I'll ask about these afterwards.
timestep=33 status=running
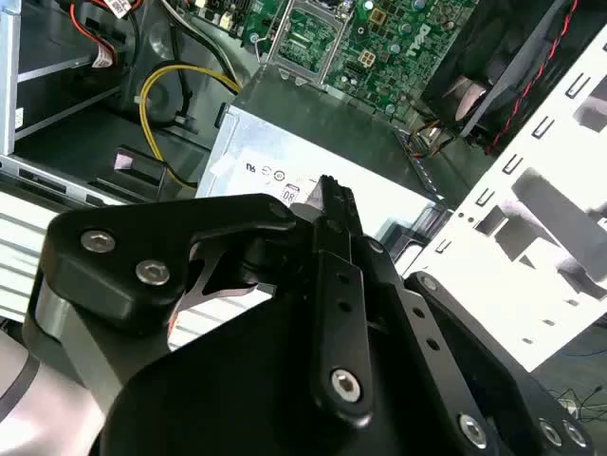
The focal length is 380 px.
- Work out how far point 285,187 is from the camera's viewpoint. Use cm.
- Measured from the camera, point 285,187 is 22.5 centimeters away.
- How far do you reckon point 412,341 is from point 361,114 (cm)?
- The estimated distance from point 361,114 to point 412,341 is 28.5 centimeters.
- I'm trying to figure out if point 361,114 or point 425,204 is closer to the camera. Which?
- Between point 361,114 and point 425,204, the lens is nearest to point 425,204.
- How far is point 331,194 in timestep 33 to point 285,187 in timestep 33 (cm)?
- Point 331,194 in timestep 33 and point 285,187 in timestep 33 are 8.0 centimeters apart.
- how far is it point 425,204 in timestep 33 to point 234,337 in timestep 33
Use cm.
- Measured in 3D, the distance from point 425,204 in timestep 33 to point 234,337 in timestep 33 is 18.0 centimeters.
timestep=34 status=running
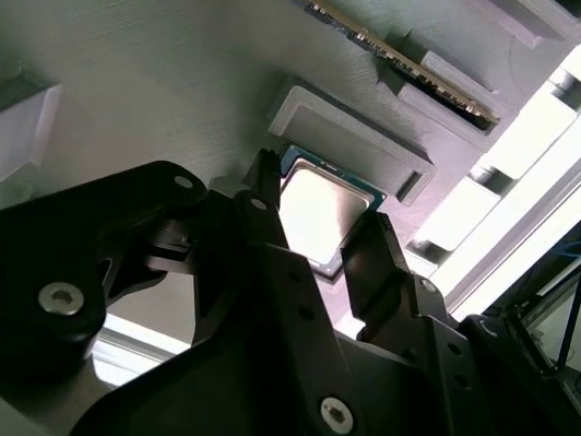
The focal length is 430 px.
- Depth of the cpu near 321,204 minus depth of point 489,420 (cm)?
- The distance from the camera to the cpu near 321,204 exceeds that to point 489,420 by 7.4 centimeters.
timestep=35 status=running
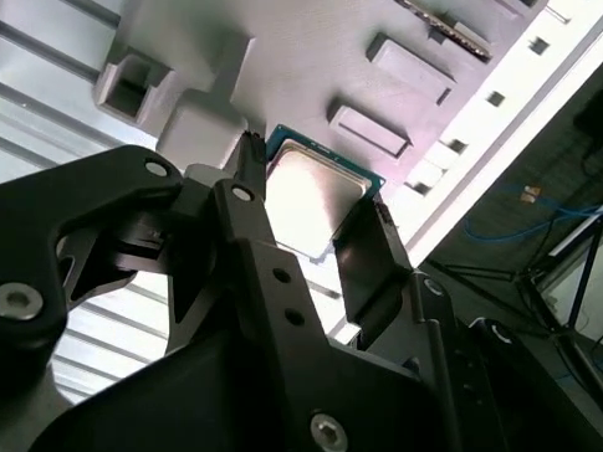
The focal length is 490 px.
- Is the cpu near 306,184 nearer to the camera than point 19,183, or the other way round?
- Of point 19,183 and the cpu near 306,184, nearest the camera position is point 19,183.
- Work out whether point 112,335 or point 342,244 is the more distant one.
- In this photo, of point 112,335 and point 342,244, the more distant one is point 112,335.
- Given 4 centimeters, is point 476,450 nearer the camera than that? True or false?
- False
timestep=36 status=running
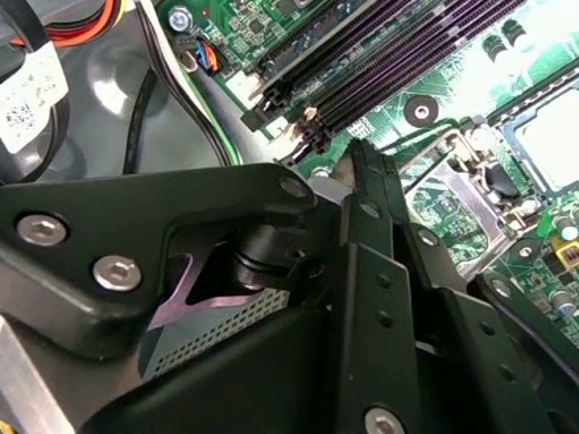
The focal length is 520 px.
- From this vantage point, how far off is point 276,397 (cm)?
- In this image, the depth of point 276,397 is roughly 7.0 centimeters.
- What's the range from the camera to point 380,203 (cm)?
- Along the camera's viewing axis, point 380,203 is 13.0 centimeters out.
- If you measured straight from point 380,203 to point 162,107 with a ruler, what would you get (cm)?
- Going straight from point 380,203 to point 162,107 covers 10.6 centimeters.
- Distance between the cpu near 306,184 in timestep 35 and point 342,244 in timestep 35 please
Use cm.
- The direct distance between the cpu near 306,184 in timestep 35 and point 342,244 in timestep 35 works out to 2.4 centimeters.
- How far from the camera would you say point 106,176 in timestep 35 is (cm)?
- Along the camera's viewing axis, point 106,176 in timestep 35 is 9.5 centimeters out.
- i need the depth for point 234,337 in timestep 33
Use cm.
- By my estimate, point 234,337 in timestep 33 is 7.3 centimeters from the camera.
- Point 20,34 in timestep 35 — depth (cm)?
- The estimated depth of point 20,34 in timestep 35 from the camera is 30.1 centimeters.
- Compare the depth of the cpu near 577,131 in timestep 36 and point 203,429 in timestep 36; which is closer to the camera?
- Depth-wise, of the cpu near 577,131 in timestep 36 and point 203,429 in timestep 36, the nearer is point 203,429 in timestep 36.
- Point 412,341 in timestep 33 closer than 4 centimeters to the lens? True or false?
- False
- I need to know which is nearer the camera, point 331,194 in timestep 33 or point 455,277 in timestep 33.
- In the depth comparison of point 331,194 in timestep 33 and point 455,277 in timestep 33, the closer one is point 331,194 in timestep 33.
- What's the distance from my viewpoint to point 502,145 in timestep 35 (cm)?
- Point 502,145 in timestep 35 sits 35.7 centimeters from the camera.
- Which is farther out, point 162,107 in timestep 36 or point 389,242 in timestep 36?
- Comparing point 389,242 in timestep 36 and point 162,107 in timestep 36, the more distant object is point 162,107 in timestep 36.
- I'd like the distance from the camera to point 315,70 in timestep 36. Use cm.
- The z-distance from the camera to point 315,70 in timestep 36 is 16.8 centimeters.
